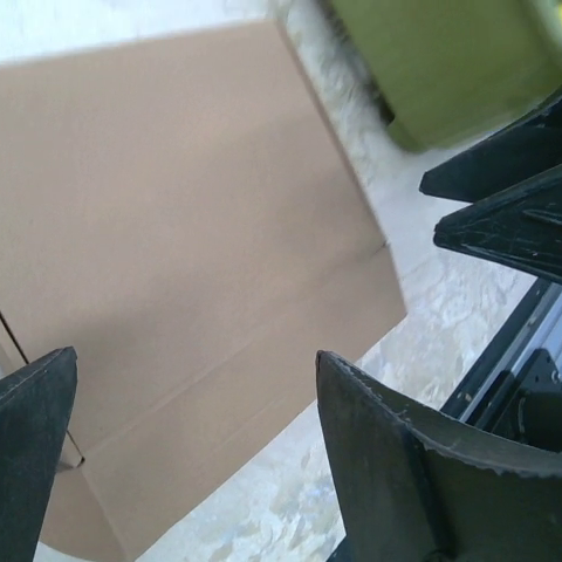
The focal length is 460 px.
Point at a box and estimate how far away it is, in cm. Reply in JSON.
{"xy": [148, 205], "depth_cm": 24.2}
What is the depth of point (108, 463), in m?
0.21
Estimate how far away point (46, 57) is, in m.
0.23
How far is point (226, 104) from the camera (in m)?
0.28
